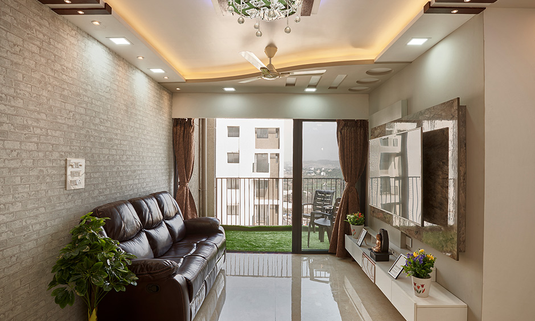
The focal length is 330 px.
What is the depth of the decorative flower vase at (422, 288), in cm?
268.8
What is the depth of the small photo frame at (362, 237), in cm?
448.0
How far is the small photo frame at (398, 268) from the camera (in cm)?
318.8
